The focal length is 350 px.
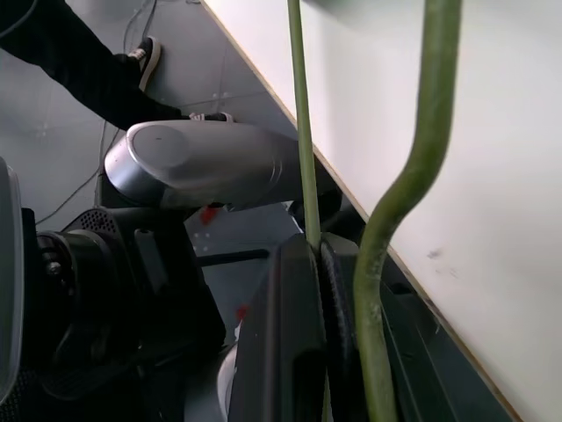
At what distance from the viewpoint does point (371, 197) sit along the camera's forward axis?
126 mm

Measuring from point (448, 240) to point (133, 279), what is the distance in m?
0.201

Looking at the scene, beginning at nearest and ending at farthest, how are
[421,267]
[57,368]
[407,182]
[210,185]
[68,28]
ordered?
1. [407,182]
2. [421,267]
3. [57,368]
4. [210,185]
5. [68,28]

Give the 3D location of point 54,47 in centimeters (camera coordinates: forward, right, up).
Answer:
(86.0, -55.6, 41.9)

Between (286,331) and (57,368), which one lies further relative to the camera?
(57,368)

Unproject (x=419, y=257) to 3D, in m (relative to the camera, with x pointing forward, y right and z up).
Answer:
(0.115, 0.047, -0.014)

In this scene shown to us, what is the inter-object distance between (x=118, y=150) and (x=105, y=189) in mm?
37

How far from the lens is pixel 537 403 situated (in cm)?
9.4

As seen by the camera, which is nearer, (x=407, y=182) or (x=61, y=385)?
(x=407, y=182)

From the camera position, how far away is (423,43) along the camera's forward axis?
0.161 ft

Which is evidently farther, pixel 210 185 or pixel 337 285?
pixel 210 185

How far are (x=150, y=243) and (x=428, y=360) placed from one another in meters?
0.230

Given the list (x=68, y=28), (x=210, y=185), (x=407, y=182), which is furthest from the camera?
(x=68, y=28)

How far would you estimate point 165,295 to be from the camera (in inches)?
9.75

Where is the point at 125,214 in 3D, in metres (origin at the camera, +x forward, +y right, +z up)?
(0.267, -0.117, -0.001)

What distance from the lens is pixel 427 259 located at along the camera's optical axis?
0.113 meters

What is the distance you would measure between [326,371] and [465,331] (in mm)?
68

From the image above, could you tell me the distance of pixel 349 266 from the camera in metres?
0.072

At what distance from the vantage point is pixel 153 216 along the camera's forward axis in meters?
0.283

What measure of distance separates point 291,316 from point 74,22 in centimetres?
110.4

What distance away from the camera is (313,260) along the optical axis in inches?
3.03

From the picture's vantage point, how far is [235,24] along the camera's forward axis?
18.6 cm

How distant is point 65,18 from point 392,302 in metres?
1.097
